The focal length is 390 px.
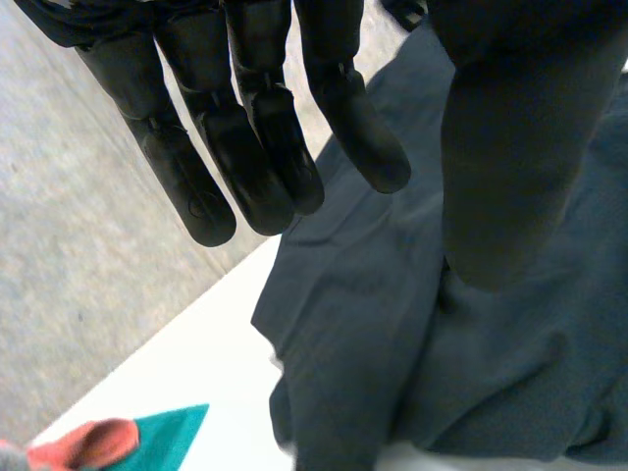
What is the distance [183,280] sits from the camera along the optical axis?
65.3 cm

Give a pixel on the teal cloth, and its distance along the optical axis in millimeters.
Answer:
(168, 436), 370 millimeters

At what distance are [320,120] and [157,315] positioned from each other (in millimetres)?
479

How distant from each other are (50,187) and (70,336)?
0.217m

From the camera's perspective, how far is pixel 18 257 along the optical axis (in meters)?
0.511

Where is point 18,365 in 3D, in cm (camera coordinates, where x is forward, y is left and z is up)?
(52.9, 41.2, -17.6)

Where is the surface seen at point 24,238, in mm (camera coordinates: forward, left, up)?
(512, 390, 0)

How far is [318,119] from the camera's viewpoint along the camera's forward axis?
778 mm

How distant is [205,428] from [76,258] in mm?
342

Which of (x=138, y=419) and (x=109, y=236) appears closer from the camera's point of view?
(x=138, y=419)

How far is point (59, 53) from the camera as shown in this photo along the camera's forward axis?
1.692 feet

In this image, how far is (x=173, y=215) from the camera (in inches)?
24.93

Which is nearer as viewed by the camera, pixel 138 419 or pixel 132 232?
pixel 138 419

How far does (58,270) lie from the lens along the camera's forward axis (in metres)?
0.543

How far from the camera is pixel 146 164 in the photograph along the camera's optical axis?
1.968 ft

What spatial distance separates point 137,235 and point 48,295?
145 mm

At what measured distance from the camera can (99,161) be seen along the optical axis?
560 millimetres
